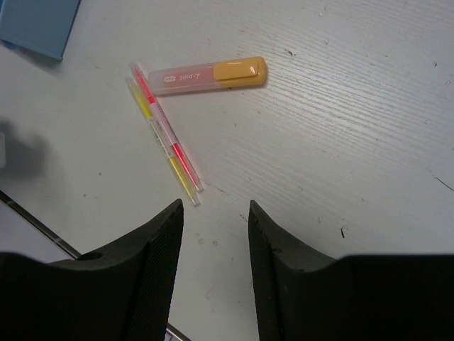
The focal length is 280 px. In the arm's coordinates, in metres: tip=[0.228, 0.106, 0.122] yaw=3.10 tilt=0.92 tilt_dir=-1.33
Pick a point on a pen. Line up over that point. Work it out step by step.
Pen: pixel (167, 134)
Where the gripper would land: (261, 191)
Error right in the image: about -0.094 m
Error up in the image: about 0.054 m
Image right, in the arm's axes = (cos(yaw), sin(yaw)) = (cos(3.10), sin(3.10)) = (-0.999, 0.042)
Image up, in the arm's axes = (-sin(yaw), cos(yaw)) = (-0.042, -0.999)
Move = error right * image right + error up * image up = -0.094 * (-0.999, 0.042) + 0.054 * (-0.042, -0.999) = (0.092, -0.058) m
New position = tip + move = (0.228, 0.106) + (0.092, -0.058) = (0.320, 0.048) m
Length of the move = sqrt(0.092^2 + (-0.058)^2) = 0.109 m
Lined up already (within 0.02 m)? 0.109 >= 0.02, so no
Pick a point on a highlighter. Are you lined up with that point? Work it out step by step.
Highlighter: pixel (207, 76)
Where the gripper would land: (261, 191)
Error right in the image: about -0.047 m
Error up in the image: about 0.104 m
Image right, in the arm's axes = (cos(yaw), sin(yaw)) = (cos(3.10), sin(3.10)) = (-0.999, 0.042)
Image up, in the arm's axes = (-sin(yaw), cos(yaw)) = (-0.042, -0.999)
Move = error right * image right + error up * image up = -0.047 * (-0.999, 0.042) + 0.104 * (-0.042, -0.999) = (0.043, -0.106) m
New position = tip + move = (0.228, 0.106) + (0.043, -0.106) = (0.271, 0.000) m
Length of the move = sqrt(0.043^2 + (-0.106)^2) = 0.114 m
Lined up (within 0.02 m)? 0.114 >= 0.02, so no
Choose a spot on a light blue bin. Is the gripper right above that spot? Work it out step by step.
Light blue bin: pixel (35, 25)
Where the gripper would land: (261, 191)
Error right in the image: about -0.233 m
Error up in the image: about 0.169 m
Image right, in the arm's axes = (cos(yaw), sin(yaw)) = (cos(3.10), sin(3.10)) = (-0.999, 0.042)
Image up, in the arm's axes = (-sin(yaw), cos(yaw)) = (-0.042, -0.999)
Move = error right * image right + error up * image up = -0.233 * (-0.999, 0.042) + 0.169 * (-0.042, -0.999) = (0.226, -0.179) m
New position = tip + move = (0.228, 0.106) + (0.226, -0.179) = (0.454, -0.073) m
Length of the move = sqrt(0.226^2 + (-0.179)^2) = 0.288 m
Lined up (within 0.02 m)? 0.288 >= 0.02, so no
